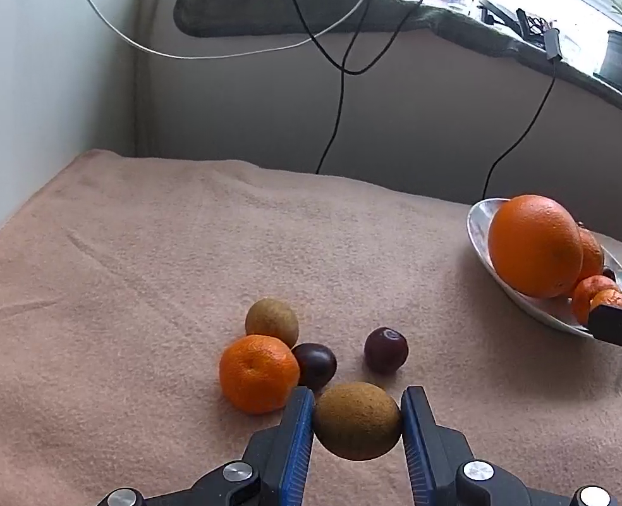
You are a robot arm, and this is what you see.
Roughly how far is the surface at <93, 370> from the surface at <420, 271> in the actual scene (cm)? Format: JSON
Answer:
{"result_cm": 22.6}
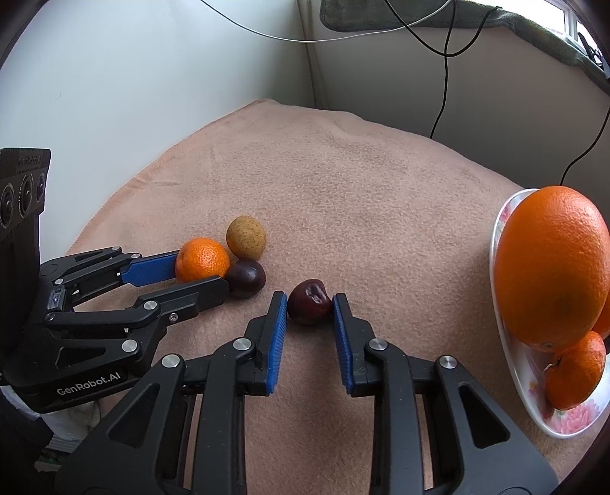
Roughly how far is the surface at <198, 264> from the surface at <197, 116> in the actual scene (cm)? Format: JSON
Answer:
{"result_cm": 27.0}
